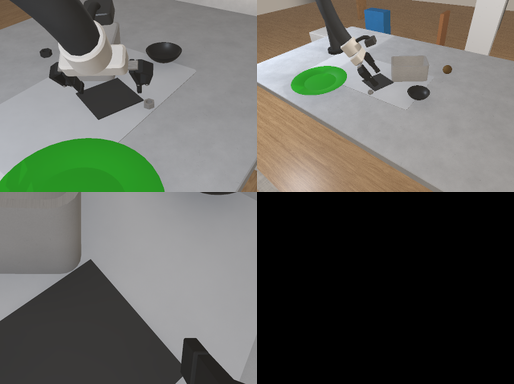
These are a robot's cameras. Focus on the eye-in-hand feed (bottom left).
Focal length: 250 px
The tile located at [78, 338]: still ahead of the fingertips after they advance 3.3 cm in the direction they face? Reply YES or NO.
NO.

